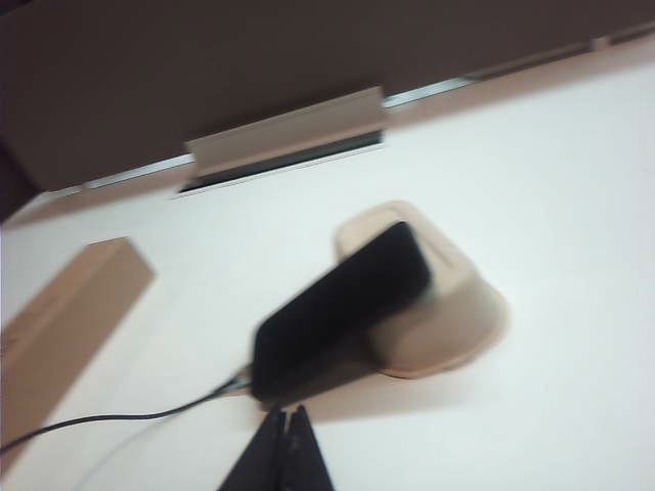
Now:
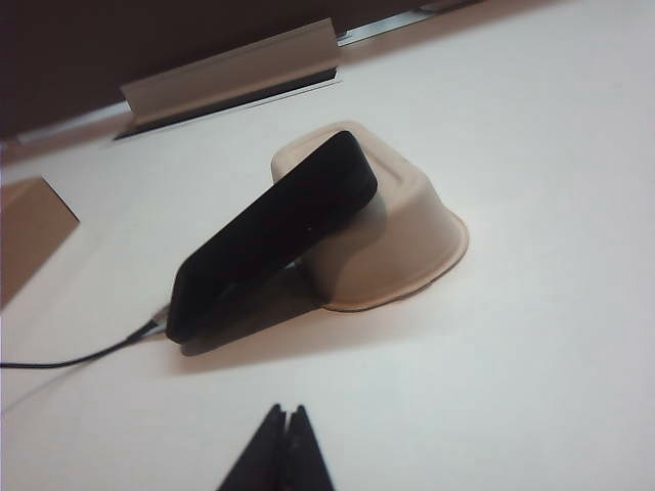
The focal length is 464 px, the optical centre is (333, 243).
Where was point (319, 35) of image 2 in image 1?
[368, 100]
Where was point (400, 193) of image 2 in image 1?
[450, 278]
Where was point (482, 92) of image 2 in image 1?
[520, 167]
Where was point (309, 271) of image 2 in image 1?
[368, 340]
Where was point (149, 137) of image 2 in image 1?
[212, 191]
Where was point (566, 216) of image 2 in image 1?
[598, 299]
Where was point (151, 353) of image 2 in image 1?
[233, 407]
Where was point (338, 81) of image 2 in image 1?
[386, 145]
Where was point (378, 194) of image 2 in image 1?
[430, 278]
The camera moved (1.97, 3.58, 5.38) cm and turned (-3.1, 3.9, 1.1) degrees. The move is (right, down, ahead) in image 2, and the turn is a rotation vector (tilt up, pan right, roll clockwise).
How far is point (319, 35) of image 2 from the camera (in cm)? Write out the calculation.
Match in image 1: (368, 100)
Lens distortion: small
Without the rotation = (368, 100) rotated by (3.1, -3.9, -1.1) degrees = (334, 72)
Disparity in y = 72 - 35 = 37 px
Pixels from centre = 72 - 243 = -171 px
Depth = (focal length · move down - pixels from centre · move ahead) / disparity = (464 · 3.58 - (-171) · 5.38) / 37 = (1661.12 - (-919.98)) / 37 = 2581.1 / 37 = 69.8 cm
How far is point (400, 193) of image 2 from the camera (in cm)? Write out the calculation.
Match in image 1: (450, 278)
Lens distortion: small
Without the rotation = (450, 278) rotated by (3.1, -3.9, -1.1) degrees = (417, 251)
Disparity in y = 251 - 193 = 58 px
Pixels from centre = 251 - 243 = 8 px
Depth = (focal length · move down - pixels from centre · move ahead) / disparity = (464 · 3.58 - 8 · 5.38) / 58 = (1661.12 - 43.04) / 58 = 1618.08 / 58 = 27.9 cm
